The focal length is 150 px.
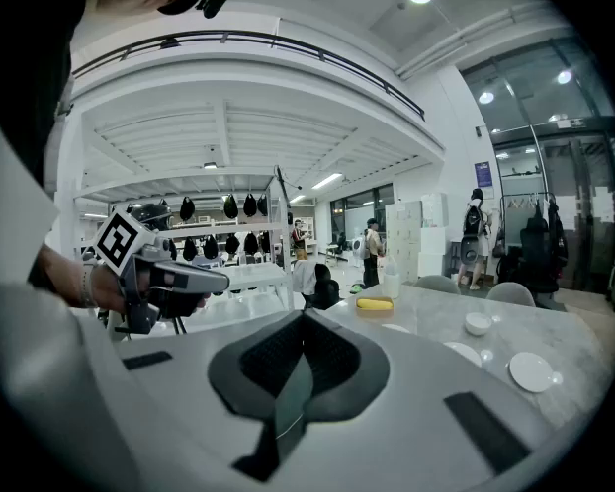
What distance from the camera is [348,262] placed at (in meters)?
4.918

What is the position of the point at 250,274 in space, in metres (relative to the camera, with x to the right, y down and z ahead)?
(-0.496, 0.250, 1.248)

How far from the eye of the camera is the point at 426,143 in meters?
1.809

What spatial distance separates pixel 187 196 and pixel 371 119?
7.587 ft

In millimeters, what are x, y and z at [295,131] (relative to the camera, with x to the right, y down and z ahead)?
(-191, -1777, 1954)

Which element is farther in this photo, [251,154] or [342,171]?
[342,171]

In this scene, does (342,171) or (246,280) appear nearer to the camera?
(246,280)

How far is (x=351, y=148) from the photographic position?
7.289 ft

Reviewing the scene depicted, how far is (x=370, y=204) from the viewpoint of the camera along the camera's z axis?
14.509 feet

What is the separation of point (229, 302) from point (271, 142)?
98.59 inches

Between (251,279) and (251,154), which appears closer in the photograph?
(251,279)

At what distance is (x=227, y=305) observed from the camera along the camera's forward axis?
1405 millimetres

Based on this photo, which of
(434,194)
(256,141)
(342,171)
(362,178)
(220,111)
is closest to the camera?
(220,111)

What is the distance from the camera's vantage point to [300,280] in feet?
4.244

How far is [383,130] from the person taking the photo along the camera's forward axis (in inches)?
61.74

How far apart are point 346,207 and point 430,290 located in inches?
187.37

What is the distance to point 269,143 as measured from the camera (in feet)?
7.231

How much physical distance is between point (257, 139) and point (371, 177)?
3395 mm

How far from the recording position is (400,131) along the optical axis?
1.524 metres

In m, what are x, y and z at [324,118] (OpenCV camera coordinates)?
(0.247, -1.785, 1.666)

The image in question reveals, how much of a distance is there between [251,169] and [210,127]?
60.66 inches

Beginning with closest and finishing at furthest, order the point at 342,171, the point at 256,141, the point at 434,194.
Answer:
the point at 256,141, the point at 434,194, the point at 342,171

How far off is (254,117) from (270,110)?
0.245 meters
